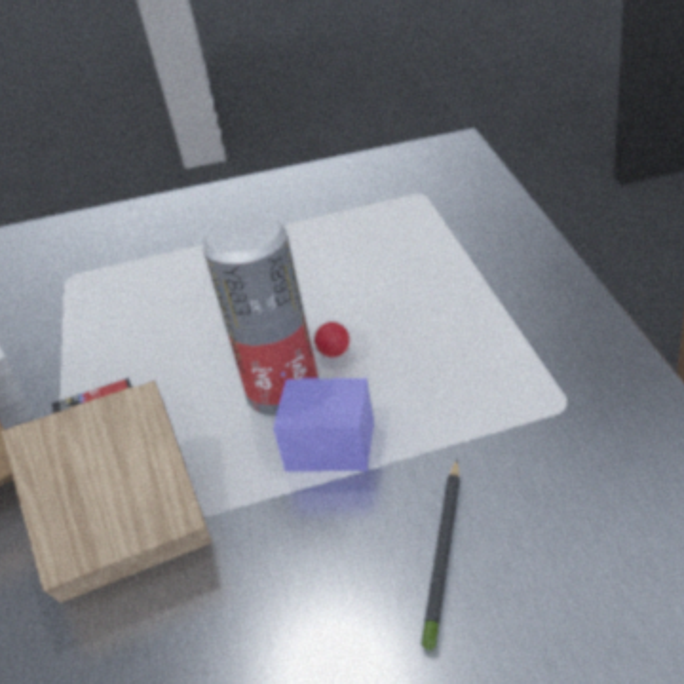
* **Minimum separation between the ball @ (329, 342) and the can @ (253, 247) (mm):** 14 mm
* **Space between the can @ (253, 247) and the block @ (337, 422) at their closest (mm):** 5 mm
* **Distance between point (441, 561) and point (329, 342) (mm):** 203 mm
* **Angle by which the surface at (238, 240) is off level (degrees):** 0°
